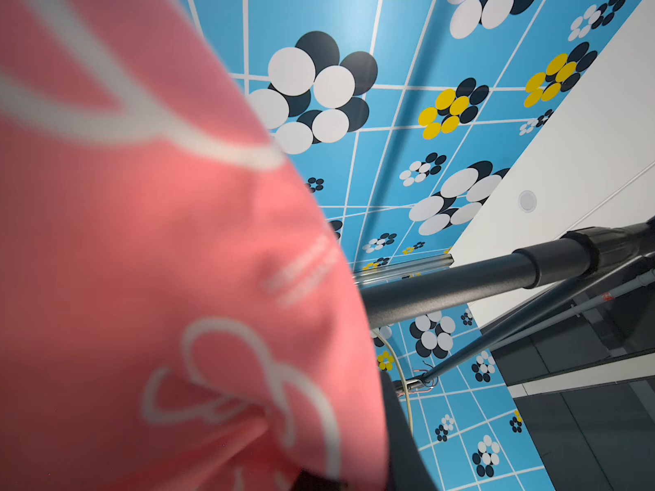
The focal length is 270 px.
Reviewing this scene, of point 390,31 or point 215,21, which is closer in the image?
point 215,21

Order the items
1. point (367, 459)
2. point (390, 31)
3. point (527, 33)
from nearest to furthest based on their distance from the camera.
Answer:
point (367, 459) → point (390, 31) → point (527, 33)

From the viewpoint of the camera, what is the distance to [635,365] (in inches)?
47.59

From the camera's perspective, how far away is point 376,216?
62.5 cm

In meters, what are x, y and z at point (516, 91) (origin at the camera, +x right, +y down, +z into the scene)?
(0.313, -0.238, 0.410)

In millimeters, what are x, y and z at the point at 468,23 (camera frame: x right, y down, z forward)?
(176, -259, 311)

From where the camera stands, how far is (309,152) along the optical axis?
43.5 cm

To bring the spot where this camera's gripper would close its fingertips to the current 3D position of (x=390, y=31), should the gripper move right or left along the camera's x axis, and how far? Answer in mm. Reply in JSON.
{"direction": "right", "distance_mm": 64}

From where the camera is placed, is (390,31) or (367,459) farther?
(390,31)

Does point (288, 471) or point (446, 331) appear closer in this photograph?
point (288, 471)

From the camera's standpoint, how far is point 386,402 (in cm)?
7.7

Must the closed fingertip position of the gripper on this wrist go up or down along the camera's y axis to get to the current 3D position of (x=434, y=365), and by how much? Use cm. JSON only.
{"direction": "down", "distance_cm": 26.5}

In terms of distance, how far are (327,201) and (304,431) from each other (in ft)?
1.591

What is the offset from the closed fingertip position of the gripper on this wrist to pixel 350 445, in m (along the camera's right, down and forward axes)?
(-0.005, 0.000, -0.028)

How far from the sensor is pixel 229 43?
0.293m

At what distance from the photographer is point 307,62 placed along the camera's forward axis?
32.2 centimetres

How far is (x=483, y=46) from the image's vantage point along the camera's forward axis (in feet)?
1.110

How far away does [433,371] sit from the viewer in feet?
1.950

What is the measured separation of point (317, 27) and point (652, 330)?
7.389ft

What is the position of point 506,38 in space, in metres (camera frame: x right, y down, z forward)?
(0.243, -0.263, 0.334)

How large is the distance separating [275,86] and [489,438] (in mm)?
849

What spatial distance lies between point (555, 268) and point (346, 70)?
1.008 ft

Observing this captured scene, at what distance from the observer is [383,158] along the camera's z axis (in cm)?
47.5

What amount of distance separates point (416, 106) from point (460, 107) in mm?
82

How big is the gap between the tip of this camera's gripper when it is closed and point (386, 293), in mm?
65

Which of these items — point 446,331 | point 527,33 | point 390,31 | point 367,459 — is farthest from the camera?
point 446,331

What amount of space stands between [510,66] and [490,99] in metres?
0.050
